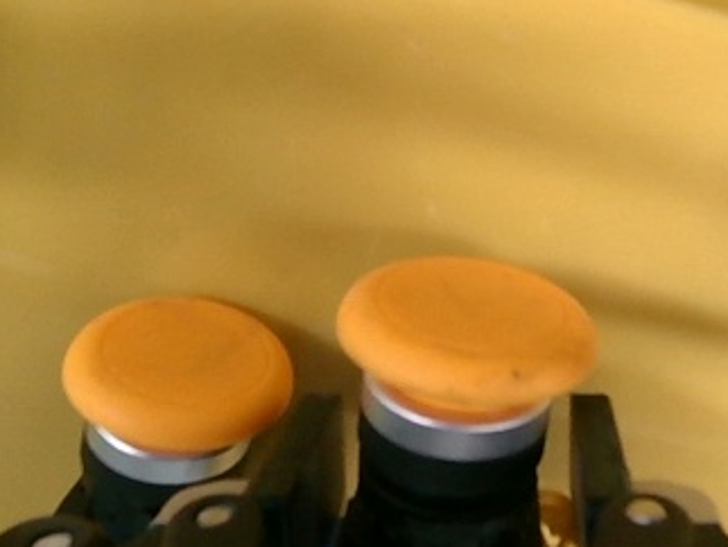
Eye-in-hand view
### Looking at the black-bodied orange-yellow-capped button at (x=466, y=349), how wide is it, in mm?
Approximately 38 millimetres.

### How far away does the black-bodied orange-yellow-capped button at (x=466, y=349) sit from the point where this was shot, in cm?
Approximately 12.1 centimetres.

